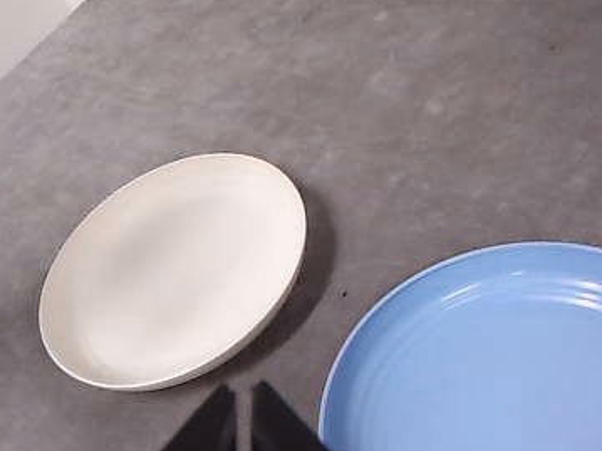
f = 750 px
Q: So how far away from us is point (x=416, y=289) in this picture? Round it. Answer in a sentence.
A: In this image, the depth of point (x=416, y=289) is roughly 43 centimetres.
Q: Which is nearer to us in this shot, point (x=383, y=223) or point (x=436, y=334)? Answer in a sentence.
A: Between point (x=383, y=223) and point (x=436, y=334), the one closer to the camera is point (x=436, y=334).
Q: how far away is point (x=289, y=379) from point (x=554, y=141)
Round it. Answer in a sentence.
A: The real-world distance between point (x=554, y=141) and point (x=289, y=379) is approximately 23 centimetres.
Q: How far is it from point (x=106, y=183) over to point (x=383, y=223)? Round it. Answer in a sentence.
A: Point (x=106, y=183) and point (x=383, y=223) are 26 centimetres apart.
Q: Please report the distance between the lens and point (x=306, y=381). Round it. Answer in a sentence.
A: The z-distance from the camera to point (x=306, y=381) is 44 centimetres.
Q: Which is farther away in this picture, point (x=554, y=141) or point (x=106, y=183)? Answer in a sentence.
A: Measured from the camera, the farther of point (x=554, y=141) and point (x=106, y=183) is point (x=106, y=183).
